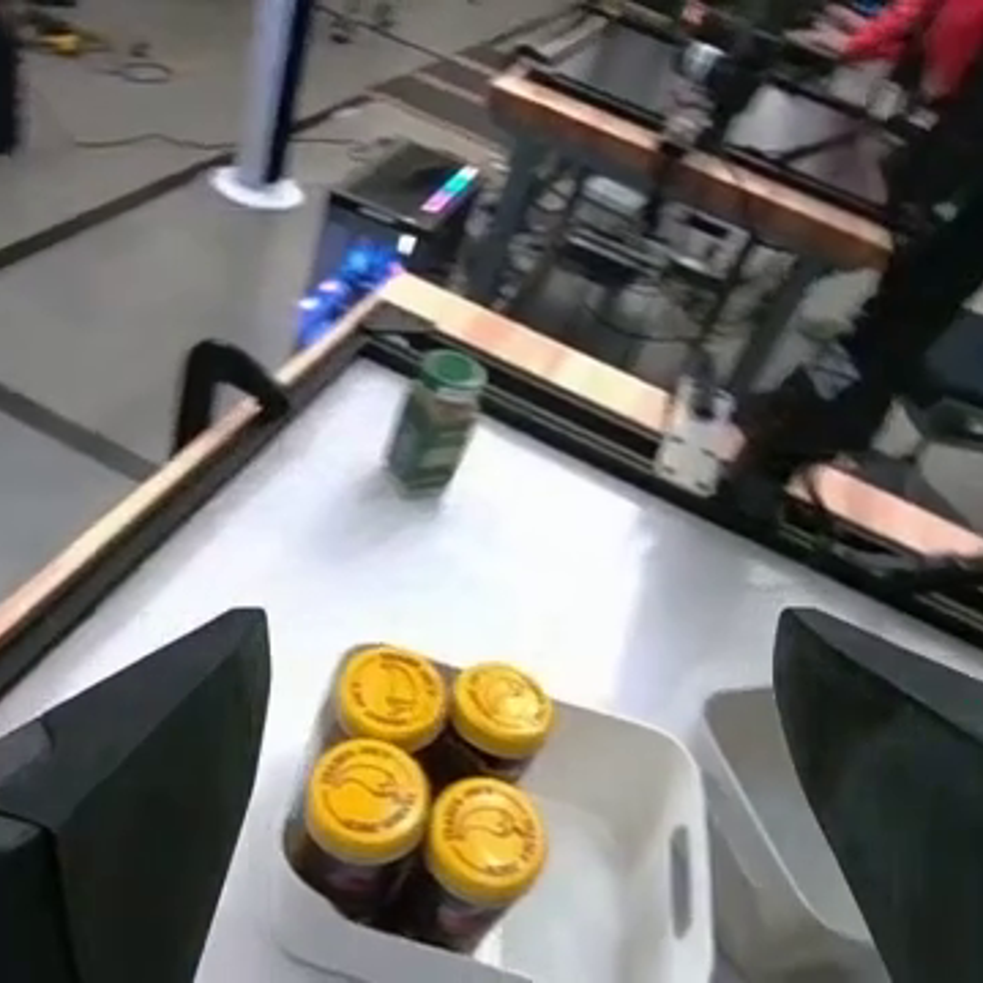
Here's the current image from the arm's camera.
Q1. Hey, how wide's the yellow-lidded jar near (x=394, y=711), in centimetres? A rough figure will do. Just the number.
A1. 5

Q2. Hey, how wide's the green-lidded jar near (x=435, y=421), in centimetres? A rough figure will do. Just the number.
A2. 5

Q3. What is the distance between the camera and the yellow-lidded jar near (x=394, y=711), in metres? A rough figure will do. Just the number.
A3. 0.39

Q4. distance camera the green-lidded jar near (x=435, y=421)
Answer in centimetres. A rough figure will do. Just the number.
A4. 63

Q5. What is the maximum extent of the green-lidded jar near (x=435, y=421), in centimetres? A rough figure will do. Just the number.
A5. 11

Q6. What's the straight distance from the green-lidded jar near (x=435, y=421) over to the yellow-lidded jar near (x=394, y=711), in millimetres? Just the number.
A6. 284

